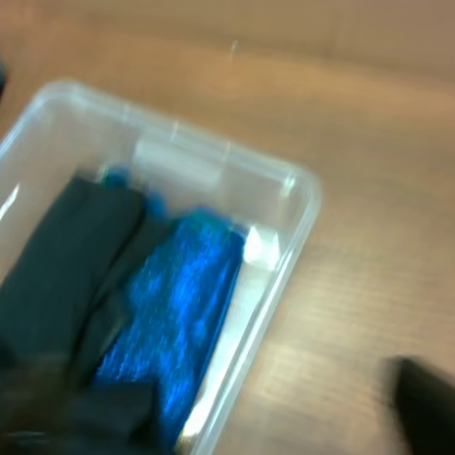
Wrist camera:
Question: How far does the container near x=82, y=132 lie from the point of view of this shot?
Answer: Close to 40.4 centimeters.

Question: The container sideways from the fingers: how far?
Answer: That's 14.4 centimeters to the left.

